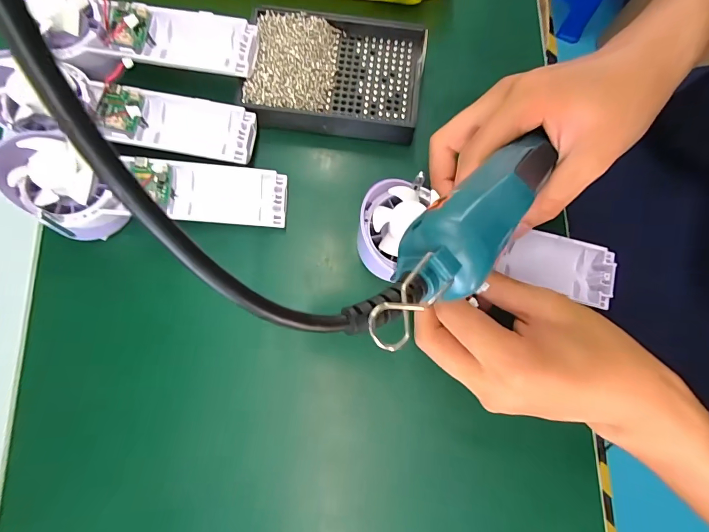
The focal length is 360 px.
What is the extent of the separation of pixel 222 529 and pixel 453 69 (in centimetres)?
52.7

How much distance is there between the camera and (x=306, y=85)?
0.28m

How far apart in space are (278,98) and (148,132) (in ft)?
0.33

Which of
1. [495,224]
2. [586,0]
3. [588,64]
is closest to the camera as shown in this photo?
[495,224]

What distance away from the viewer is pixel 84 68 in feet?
0.87

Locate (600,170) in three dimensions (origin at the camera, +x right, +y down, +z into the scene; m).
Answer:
(0.140, -0.054, 0.214)

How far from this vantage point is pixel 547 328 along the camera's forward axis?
19.9 cm

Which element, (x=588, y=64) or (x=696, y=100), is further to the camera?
(x=696, y=100)

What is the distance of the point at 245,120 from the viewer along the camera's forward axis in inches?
10.52

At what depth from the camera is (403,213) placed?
0.23m

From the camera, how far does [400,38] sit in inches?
11.70

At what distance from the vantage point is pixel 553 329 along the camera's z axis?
19.8 centimetres

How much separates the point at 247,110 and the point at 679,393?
1.059 ft

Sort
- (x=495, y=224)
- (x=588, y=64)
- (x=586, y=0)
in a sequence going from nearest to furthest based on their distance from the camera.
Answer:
(x=495, y=224), (x=588, y=64), (x=586, y=0)

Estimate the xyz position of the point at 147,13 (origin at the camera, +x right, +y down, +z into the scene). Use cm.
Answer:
(-15.3, -18.6, 26.6)

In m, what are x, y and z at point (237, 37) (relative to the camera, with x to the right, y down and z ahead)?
(-0.087, -0.168, 0.269)

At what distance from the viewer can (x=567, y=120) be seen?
0.668ft

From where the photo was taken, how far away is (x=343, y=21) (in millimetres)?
290

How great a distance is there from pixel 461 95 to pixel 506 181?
0.632ft

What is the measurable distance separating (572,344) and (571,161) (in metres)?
0.10

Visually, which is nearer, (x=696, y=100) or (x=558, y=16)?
(x=696, y=100)

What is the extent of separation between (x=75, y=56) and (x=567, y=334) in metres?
0.37
